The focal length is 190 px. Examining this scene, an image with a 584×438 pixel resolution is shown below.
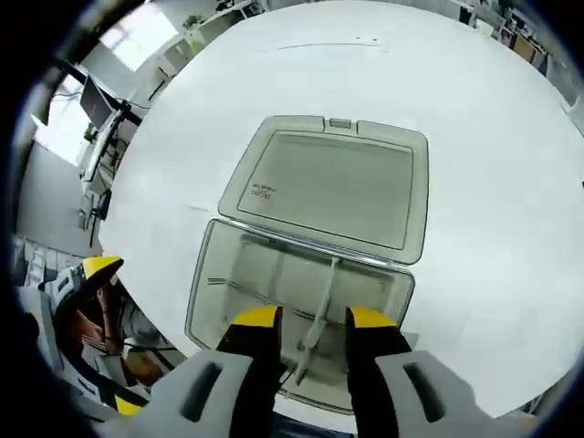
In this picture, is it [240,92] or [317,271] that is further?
[240,92]

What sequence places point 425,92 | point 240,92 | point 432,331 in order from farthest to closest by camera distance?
point 240,92
point 425,92
point 432,331

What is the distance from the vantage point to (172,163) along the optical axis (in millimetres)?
263

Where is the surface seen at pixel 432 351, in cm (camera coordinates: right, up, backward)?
(11.3, -11.8, -11.8)

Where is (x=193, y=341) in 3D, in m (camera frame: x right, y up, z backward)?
(-0.101, -0.106, -0.125)

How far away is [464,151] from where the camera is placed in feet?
0.498

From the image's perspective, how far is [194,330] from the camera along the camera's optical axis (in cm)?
13.3

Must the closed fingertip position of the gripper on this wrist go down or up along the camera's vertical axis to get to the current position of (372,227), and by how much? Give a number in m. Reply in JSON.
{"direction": "up", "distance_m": 0.052}

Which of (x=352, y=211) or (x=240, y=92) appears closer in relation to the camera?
(x=352, y=211)

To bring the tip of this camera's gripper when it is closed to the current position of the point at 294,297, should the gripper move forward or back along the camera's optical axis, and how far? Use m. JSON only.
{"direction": "forward", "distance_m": 0.034}

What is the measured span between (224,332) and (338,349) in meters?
0.120

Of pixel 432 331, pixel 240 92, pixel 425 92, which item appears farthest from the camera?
pixel 240 92

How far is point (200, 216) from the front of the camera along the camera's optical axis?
0.698 feet

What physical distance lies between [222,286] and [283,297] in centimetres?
6.6

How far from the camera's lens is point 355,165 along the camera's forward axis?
0.160 metres

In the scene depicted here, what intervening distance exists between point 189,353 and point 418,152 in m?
0.344

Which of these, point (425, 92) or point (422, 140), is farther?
point (425, 92)

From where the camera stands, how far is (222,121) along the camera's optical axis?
9.87 inches

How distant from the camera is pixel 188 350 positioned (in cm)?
17.5

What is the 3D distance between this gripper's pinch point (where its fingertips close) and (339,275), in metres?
0.036

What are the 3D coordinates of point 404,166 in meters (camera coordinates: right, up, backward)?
(0.082, 0.047, -0.143)

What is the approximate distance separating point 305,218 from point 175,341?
0.823ft

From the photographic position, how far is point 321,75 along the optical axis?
0.227 m

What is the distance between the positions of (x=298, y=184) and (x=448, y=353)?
21.6 cm

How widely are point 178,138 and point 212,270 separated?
28.7cm

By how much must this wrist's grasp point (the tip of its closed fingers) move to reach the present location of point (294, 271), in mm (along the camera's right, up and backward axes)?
(-23, 12, -40)

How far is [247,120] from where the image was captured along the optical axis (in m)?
0.234
